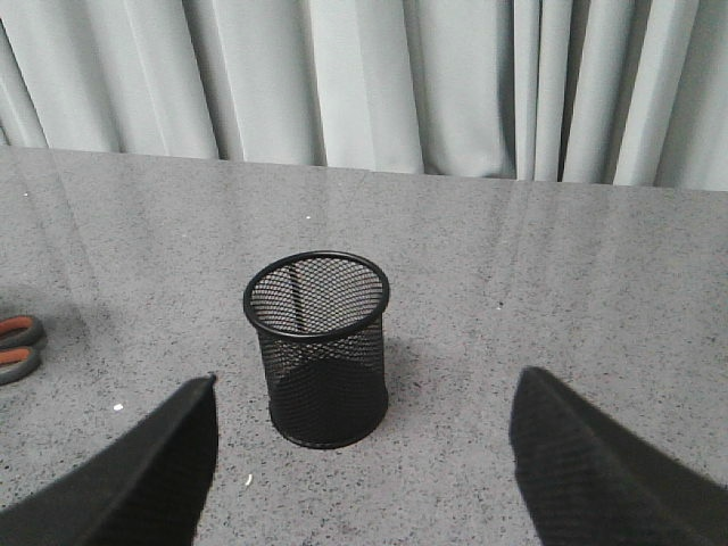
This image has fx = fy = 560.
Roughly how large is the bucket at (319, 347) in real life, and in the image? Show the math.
Real size ≈ 12.7 cm
Edge pixels: (316, 251), (316, 448)
Apparent size = 448 - 251 = 197 px
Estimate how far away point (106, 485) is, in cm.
7.4
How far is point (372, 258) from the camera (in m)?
0.54
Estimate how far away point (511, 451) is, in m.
0.35
